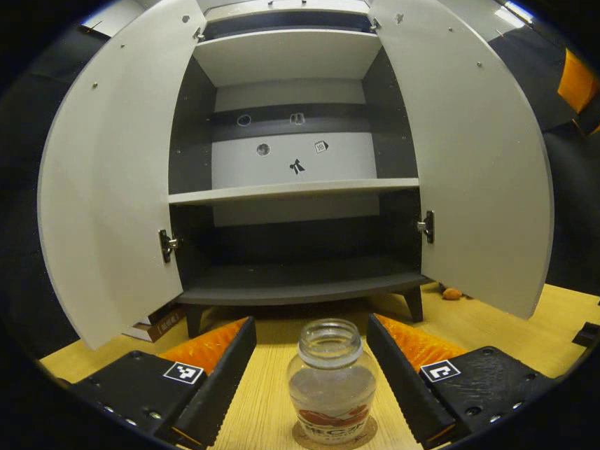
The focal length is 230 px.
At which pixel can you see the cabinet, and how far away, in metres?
(291, 190), 0.332 metres

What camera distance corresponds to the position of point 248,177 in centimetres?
60.0

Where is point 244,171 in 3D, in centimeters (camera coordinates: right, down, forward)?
(-15.6, -16.8, 59.7)

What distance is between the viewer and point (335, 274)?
454 mm

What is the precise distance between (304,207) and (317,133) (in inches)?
9.72

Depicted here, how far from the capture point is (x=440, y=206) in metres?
0.308

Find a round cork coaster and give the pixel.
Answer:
(336, 446)

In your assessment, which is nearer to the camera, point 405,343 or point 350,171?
point 405,343

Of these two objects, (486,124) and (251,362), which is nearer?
(486,124)

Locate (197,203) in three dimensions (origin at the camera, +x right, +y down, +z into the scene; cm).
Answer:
(-19.8, -4.6, 39.9)

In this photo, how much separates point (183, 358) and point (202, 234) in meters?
0.450

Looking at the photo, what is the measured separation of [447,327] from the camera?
34.2cm

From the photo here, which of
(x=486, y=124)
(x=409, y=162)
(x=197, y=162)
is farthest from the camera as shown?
(x=197, y=162)

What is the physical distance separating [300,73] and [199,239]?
60.4 centimetres

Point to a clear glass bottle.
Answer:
(331, 385)

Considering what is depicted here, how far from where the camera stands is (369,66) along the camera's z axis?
1.562ft

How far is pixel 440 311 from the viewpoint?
0.404m

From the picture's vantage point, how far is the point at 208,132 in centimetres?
55.0

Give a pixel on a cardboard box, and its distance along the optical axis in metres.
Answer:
(162, 322), 0.395 metres

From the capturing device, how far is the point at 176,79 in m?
0.299

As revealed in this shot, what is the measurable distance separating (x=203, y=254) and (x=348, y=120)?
577 mm
